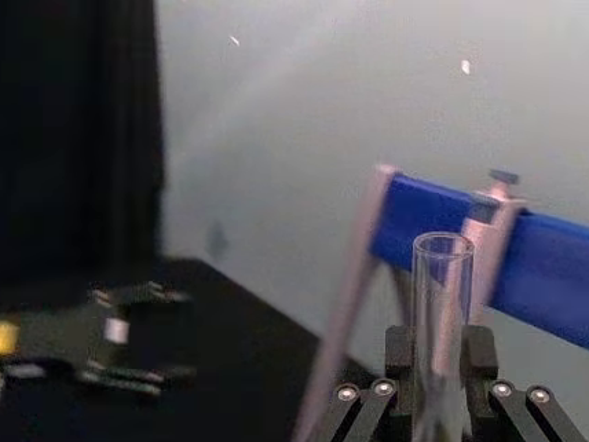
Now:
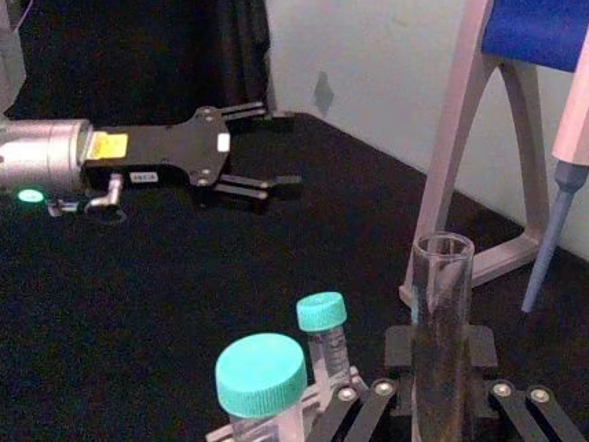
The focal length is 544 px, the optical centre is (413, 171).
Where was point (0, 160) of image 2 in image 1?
out of view
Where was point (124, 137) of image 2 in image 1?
[8, 326]
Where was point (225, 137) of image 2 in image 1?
[116, 323]
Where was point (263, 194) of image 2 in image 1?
[156, 389]
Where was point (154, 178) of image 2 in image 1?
[38, 372]
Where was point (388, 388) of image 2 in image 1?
on the gripper
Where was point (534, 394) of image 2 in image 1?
on the gripper
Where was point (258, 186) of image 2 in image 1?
[150, 380]
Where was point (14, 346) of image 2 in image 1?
out of view
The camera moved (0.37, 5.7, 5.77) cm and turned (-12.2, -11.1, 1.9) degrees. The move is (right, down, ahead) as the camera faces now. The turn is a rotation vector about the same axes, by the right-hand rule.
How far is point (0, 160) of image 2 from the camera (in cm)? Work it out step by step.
Match in image 1: out of view, so can't triangulate
Depth ≈ 35.7 cm
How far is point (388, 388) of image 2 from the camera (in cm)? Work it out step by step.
Match in image 1: it moves with the camera, so can't triangulate
Depth ≈ 13.9 cm
